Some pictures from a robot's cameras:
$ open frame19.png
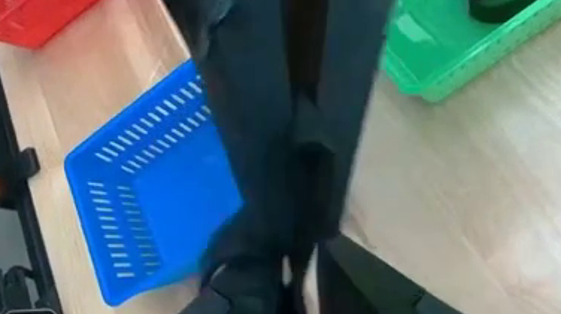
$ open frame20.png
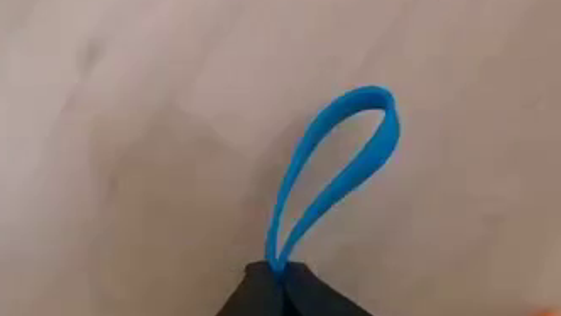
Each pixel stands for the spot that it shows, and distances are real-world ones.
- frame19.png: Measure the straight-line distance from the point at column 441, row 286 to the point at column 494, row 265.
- around 3.0 cm
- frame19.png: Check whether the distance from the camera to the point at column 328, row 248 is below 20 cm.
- yes
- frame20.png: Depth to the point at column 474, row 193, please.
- around 13.0 cm
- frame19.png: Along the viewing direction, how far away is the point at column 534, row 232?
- around 25.6 cm
